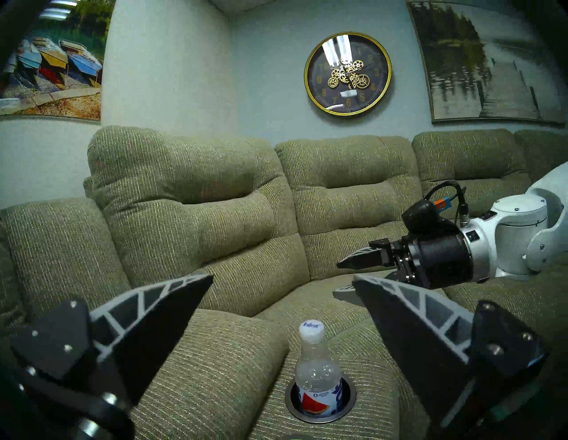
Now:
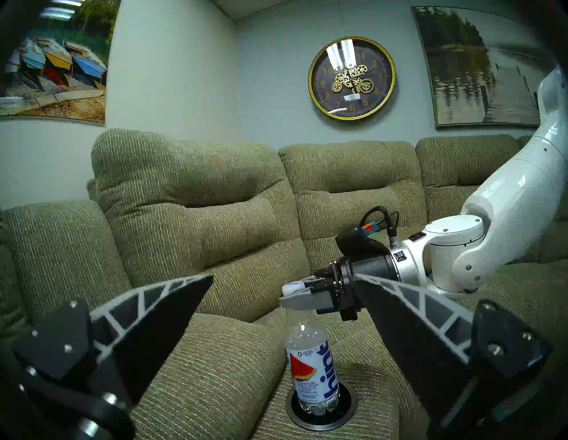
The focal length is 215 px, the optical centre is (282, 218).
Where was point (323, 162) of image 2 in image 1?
[320, 158]
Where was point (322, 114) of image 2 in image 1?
[319, 110]
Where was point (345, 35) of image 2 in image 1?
[341, 30]
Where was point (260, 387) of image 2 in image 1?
[259, 380]
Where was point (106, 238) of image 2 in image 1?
[103, 235]
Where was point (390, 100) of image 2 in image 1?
[386, 96]
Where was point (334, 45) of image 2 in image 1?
[330, 41]
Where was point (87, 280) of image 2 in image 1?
[85, 277]
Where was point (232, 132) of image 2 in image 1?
[228, 129]
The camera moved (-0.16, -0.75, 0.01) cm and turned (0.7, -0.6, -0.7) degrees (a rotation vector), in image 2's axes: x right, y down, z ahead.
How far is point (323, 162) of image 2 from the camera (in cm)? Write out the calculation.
Match in image 1: (320, 158)
Lens distortion: small
Without the rotation = (320, 158) rotated by (-0.7, 0.6, 0.7) degrees = (323, 161)
Disparity in y = 161 - 162 = -1 px, too small to triangulate
Depth ≈ 100.7 cm
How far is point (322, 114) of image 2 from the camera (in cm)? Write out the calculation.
Match in image 1: (319, 110)
Lens distortion: small
Without the rotation = (319, 110) rotated by (-0.7, 0.6, 0.7) degrees = (322, 114)
Disparity in x = 322 - 322 = 0 px, too small to triangulate
Depth ≈ 150.5 cm
